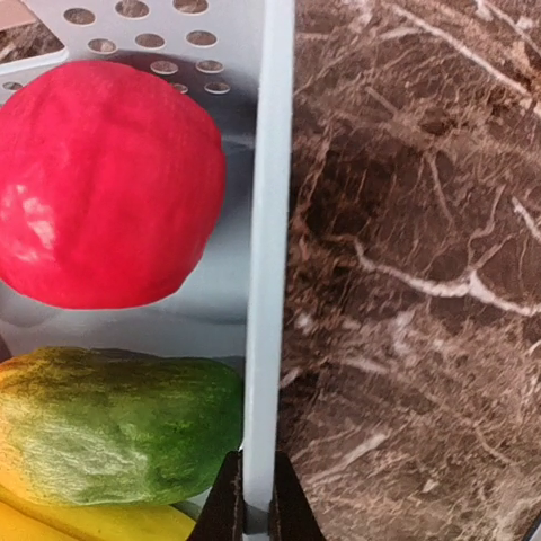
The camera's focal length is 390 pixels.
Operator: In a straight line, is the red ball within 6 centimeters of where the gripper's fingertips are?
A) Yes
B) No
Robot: B)
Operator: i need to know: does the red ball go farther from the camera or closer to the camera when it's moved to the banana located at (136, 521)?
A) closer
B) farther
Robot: B)
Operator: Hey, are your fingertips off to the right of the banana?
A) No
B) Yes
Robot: B)
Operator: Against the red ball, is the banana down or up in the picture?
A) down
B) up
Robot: A)
